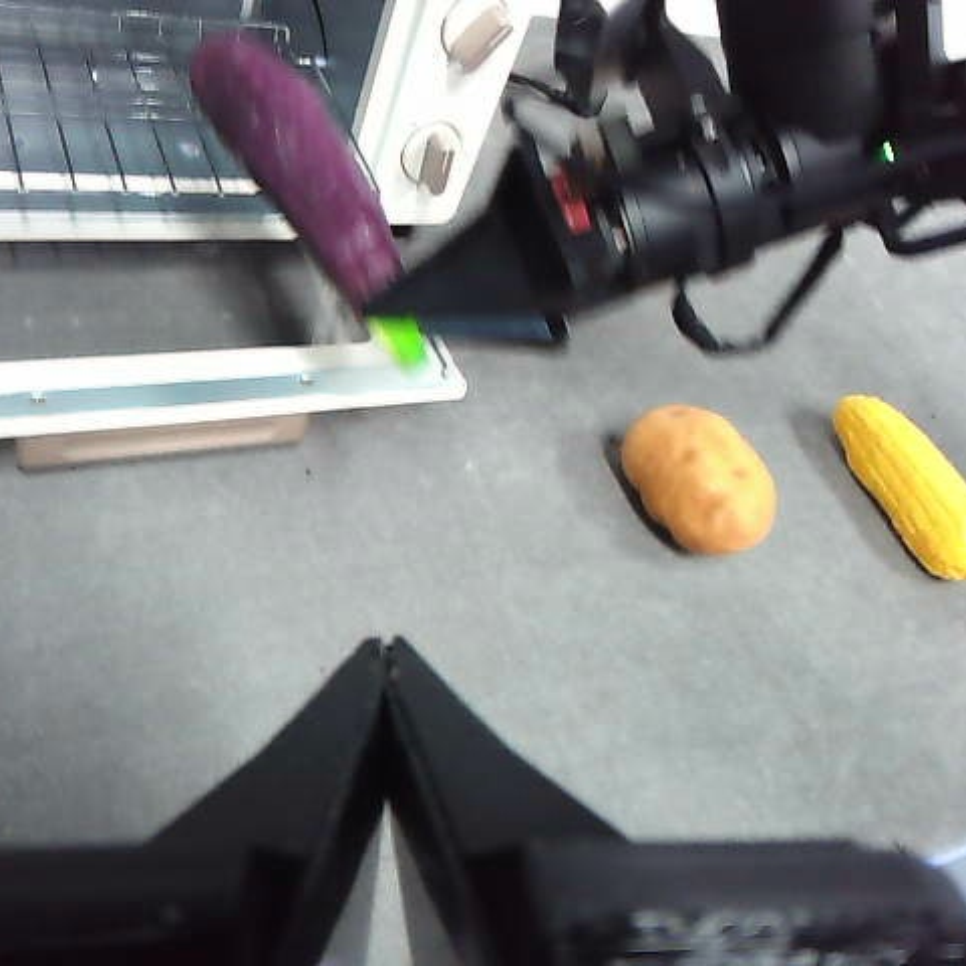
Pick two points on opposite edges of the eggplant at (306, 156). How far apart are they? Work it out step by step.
Real size ≈ 4.2 cm
Endpoints: (262, 190), (342, 129)
Apparent size = √((342 − 262)² + (190 − 129)²) = 101 px
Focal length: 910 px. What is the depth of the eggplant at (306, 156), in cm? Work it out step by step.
Distance = focal length × real size / apparent size = 910 × 4.2 / 101 = 37.8 cm
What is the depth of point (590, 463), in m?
0.523
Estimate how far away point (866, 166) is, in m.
0.323
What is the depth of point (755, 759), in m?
0.430
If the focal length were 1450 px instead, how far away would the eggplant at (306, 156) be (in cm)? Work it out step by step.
Distance = focal length × real size / apparent size = 1450 × 4.2 / 101 = 60.3 cm
